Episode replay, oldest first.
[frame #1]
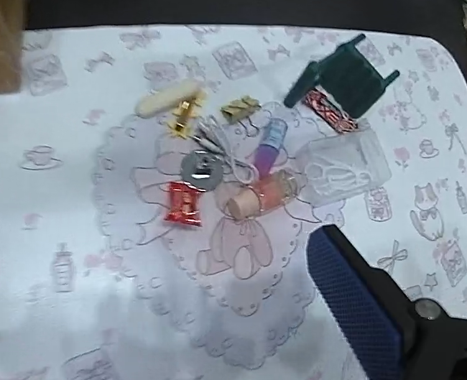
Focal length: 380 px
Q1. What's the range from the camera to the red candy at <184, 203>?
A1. 30.1 cm

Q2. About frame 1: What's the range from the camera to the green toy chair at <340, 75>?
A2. 36.6 cm

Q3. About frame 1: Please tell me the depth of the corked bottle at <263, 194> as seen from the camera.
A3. 31.5 cm

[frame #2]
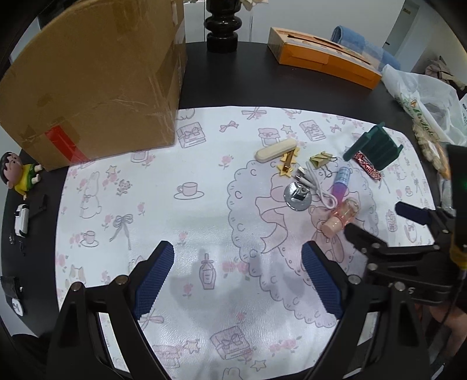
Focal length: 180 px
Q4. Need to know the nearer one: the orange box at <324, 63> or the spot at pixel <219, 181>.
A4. the spot at pixel <219, 181>

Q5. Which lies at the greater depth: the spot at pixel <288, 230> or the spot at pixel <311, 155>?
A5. the spot at pixel <311, 155>

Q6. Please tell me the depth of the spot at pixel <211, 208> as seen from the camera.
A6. 20.3 cm

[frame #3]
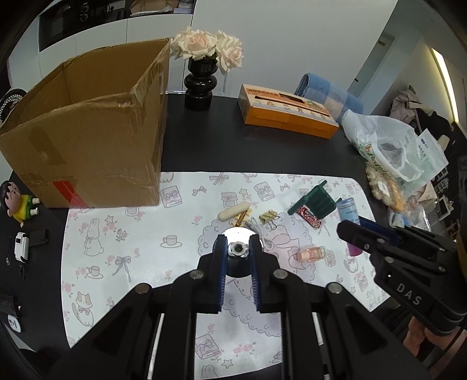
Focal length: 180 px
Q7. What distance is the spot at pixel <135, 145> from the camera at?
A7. 17.5 cm

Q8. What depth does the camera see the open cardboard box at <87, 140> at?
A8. 14.2 cm

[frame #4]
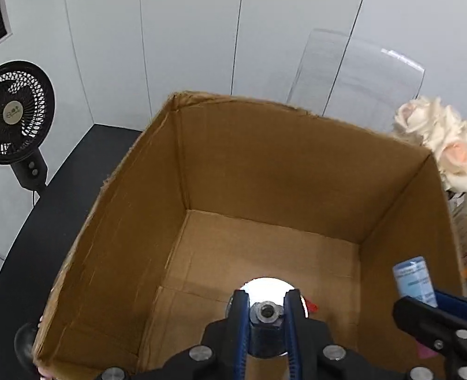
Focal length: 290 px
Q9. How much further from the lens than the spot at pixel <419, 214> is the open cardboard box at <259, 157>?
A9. 7.3 cm

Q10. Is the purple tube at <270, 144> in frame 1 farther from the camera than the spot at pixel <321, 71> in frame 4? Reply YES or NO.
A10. NO

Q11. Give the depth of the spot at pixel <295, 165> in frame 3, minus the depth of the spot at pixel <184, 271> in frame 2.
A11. 27.4 cm

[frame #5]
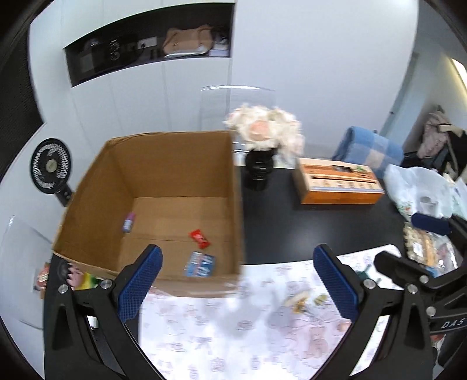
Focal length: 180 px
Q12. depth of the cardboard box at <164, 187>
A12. 44.6 cm

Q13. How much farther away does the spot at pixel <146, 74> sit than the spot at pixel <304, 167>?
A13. 34.0 cm

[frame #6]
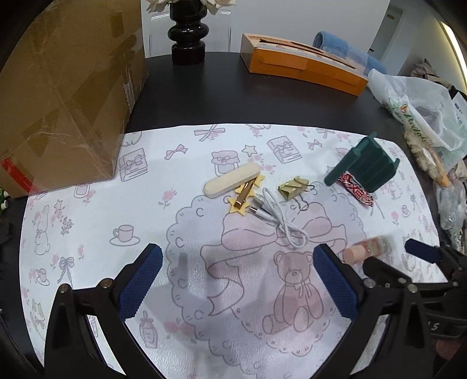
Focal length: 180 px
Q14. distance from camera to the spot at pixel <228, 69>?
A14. 32.1 cm

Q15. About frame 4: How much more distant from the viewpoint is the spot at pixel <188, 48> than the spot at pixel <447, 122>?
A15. 82.0 cm

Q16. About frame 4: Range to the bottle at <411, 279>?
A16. 12.2 cm

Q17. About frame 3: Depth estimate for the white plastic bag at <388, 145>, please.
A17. 57.0 cm

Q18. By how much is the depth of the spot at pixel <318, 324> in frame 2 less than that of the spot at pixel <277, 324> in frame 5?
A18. 14.7 cm

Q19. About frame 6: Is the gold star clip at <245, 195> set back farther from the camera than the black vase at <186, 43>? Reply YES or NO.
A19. NO

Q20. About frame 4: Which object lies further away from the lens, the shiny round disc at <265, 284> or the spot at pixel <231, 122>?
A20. the spot at pixel <231, 122>

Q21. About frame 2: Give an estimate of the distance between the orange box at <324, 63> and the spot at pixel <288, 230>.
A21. 42.0 cm

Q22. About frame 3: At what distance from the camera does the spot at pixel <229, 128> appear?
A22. 46.1 cm

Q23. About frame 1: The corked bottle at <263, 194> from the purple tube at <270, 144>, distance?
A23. 4.8 cm

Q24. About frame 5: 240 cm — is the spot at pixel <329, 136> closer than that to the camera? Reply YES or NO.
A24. YES

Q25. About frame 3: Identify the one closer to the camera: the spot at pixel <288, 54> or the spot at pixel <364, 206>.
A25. the spot at pixel <364, 206>

